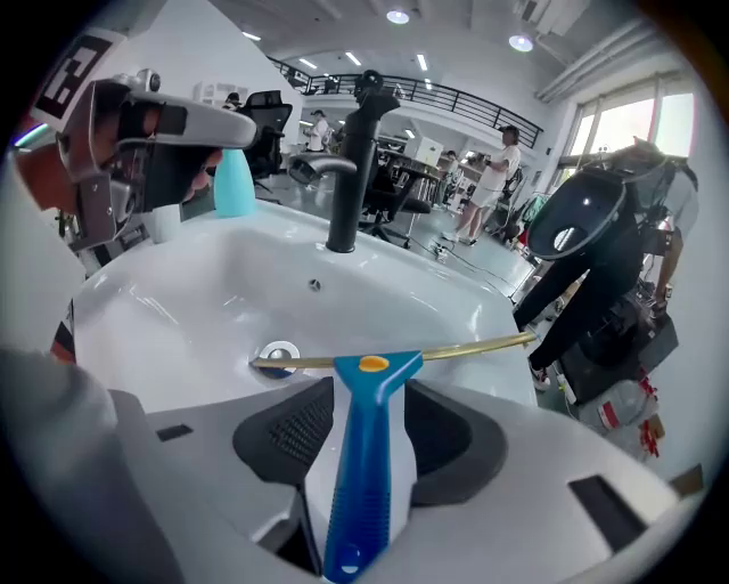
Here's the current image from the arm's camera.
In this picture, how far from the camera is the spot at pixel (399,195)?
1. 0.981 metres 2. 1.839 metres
1.
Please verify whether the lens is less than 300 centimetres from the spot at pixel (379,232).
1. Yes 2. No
1.
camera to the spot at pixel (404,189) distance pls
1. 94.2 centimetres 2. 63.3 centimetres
1.
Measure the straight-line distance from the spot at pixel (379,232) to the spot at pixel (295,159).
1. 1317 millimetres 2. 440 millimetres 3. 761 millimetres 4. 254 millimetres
1.
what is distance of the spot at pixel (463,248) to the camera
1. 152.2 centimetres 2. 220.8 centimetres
2.
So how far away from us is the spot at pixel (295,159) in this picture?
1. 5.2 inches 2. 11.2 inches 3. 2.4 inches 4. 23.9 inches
1.
